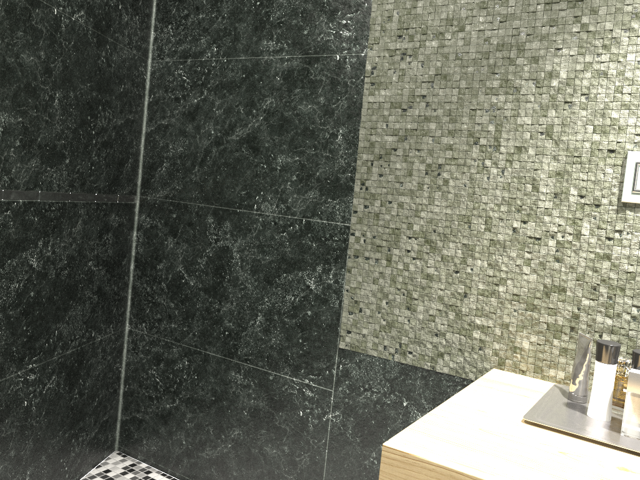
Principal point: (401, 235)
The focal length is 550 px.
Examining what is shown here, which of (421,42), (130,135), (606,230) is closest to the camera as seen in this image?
(606,230)

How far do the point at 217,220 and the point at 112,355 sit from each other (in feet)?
2.39

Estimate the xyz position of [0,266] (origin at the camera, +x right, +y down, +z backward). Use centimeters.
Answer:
(-112, 9, -152)

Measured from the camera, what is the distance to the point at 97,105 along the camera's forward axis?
1896 millimetres

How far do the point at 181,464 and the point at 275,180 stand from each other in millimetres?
1180

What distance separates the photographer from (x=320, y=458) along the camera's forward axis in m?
1.82

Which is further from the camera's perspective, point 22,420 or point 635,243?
point 22,420

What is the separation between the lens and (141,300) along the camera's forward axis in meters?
2.23

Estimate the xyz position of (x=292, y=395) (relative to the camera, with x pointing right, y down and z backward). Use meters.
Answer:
(-0.37, 0.55, -1.87)

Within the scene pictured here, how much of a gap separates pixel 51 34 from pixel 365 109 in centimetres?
95

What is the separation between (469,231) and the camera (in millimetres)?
1578

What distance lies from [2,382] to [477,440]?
141 centimetres

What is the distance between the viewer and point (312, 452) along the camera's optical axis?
183 centimetres

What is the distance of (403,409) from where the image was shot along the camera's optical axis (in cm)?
168

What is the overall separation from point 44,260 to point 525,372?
1.50 metres

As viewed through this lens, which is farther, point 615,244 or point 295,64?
point 295,64

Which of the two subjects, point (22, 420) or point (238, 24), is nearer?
point (22, 420)

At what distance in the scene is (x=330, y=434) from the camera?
1803 millimetres

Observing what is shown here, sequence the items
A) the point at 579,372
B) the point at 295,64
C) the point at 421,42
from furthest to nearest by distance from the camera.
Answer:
the point at 295,64 → the point at 421,42 → the point at 579,372

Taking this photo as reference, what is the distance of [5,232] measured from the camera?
1.53 m

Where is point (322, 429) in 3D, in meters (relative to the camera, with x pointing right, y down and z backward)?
(-0.26, 0.64, -1.82)

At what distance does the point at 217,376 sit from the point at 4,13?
131cm

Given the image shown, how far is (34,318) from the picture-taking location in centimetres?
169
